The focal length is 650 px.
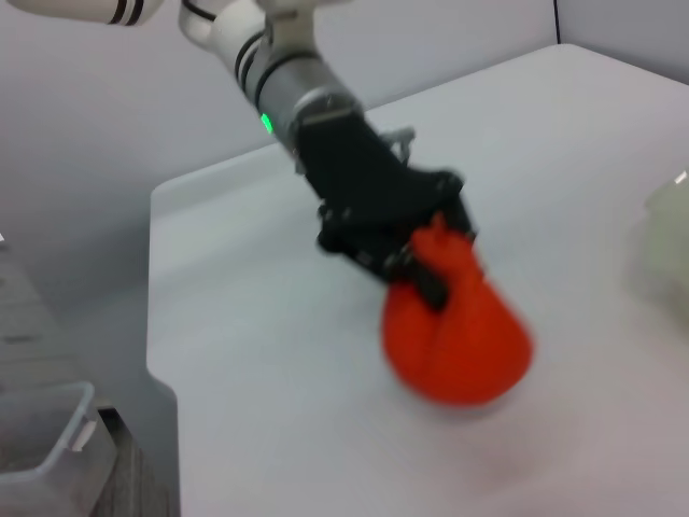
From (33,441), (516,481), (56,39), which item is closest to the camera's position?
(516,481)

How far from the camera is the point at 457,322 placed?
1.144 feet

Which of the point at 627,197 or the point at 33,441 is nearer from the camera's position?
the point at 627,197

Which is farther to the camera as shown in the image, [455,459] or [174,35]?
[174,35]

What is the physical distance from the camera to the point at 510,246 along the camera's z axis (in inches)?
21.22

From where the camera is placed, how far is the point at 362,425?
1.356 feet

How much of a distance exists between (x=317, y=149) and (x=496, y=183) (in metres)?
0.272

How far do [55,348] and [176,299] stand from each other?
1125 mm

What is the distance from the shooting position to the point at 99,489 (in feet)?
4.783

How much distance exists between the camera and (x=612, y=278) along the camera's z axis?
0.473 meters

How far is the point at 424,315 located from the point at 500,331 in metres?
0.044

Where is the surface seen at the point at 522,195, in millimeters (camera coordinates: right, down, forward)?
(157, -59, 601)

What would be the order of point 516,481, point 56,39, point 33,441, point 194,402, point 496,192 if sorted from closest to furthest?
1. point 516,481
2. point 194,402
3. point 496,192
4. point 56,39
5. point 33,441

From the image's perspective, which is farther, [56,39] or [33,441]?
[33,441]

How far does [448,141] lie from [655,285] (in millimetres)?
339

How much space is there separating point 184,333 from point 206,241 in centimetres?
15.5

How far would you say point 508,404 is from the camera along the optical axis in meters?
0.398

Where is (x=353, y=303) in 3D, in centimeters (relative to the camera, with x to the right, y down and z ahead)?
(0.2, 3.5, 52.8)

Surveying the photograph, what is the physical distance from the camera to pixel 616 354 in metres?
0.410

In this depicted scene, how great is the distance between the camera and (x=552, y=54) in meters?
0.892

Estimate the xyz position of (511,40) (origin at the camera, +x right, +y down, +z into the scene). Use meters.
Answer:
(0.224, -0.307, 0.917)

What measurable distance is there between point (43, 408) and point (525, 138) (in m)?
1.299

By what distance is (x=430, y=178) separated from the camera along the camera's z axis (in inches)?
15.23
